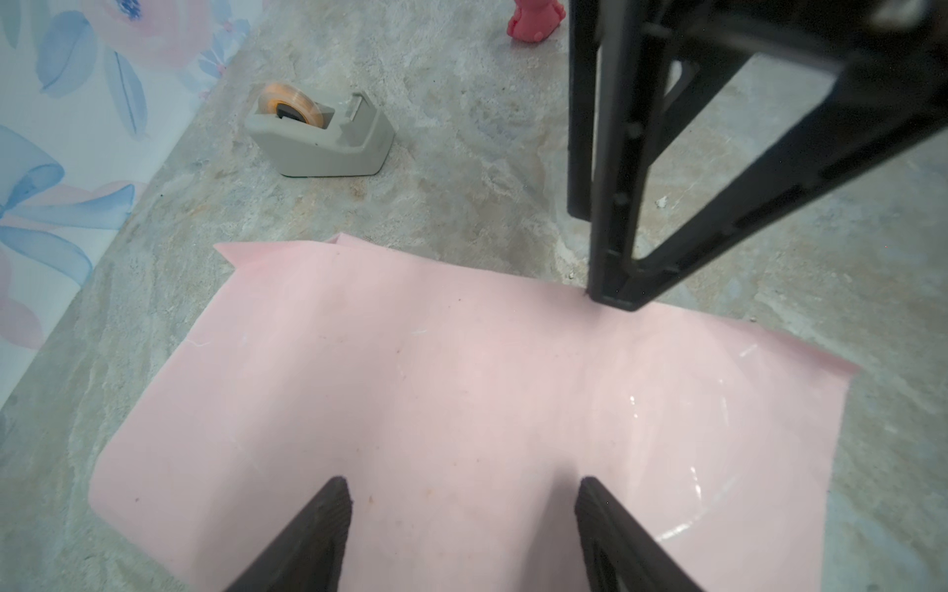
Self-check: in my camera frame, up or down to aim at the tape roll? up
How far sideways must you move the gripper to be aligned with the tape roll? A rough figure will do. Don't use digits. left by one hundred fifty-one millimetres
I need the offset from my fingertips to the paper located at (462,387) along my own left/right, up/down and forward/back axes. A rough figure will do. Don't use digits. left by two millimetres, then up by six millimetres, then forward by thirty-four millimetres
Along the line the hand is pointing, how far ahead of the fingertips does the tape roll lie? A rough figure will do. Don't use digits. two hundred forty-three millimetres
